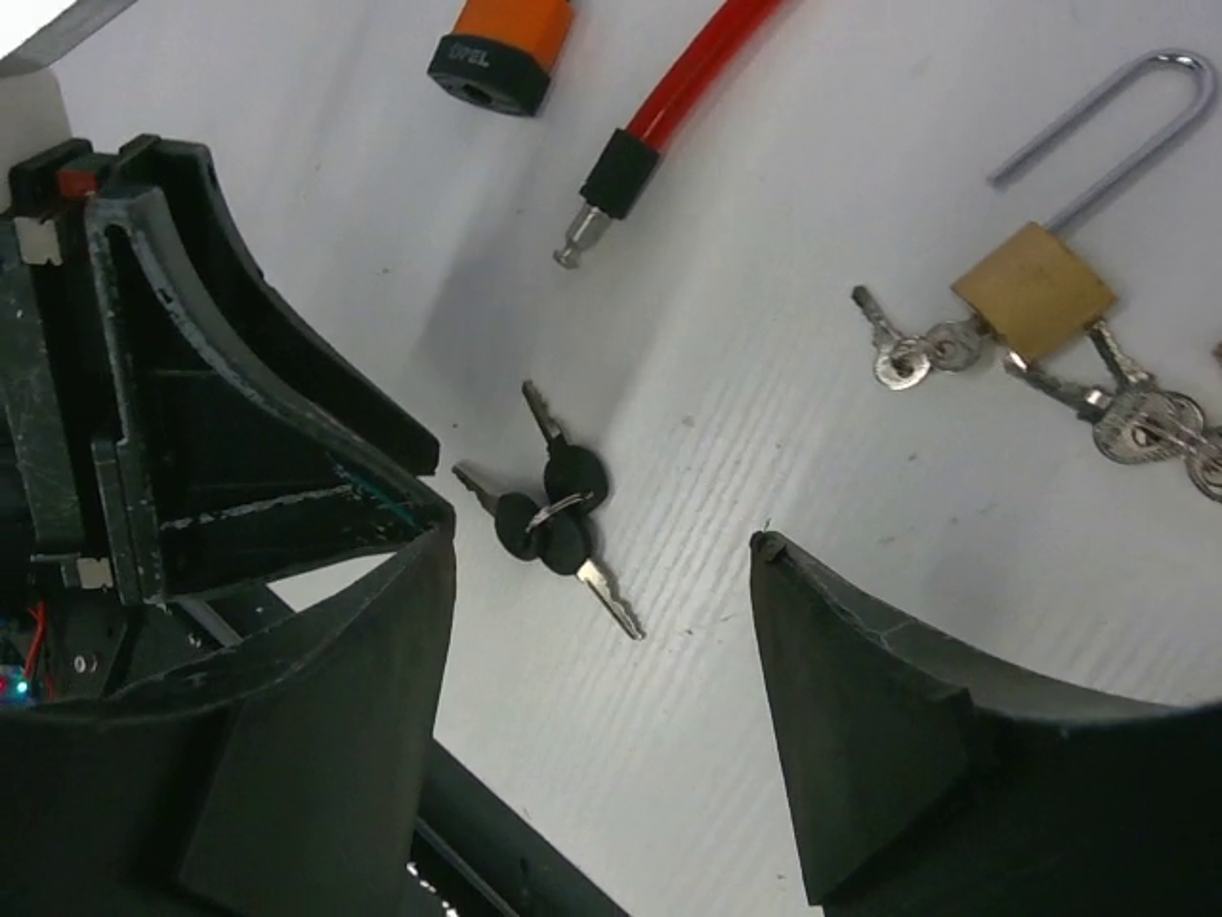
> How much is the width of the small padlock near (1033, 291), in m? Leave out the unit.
0.030
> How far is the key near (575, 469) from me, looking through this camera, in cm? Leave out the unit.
25.5
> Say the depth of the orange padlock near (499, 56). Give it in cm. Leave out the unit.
25.9
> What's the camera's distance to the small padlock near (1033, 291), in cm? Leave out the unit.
19.0
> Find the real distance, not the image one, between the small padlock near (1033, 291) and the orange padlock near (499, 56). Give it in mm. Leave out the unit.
190
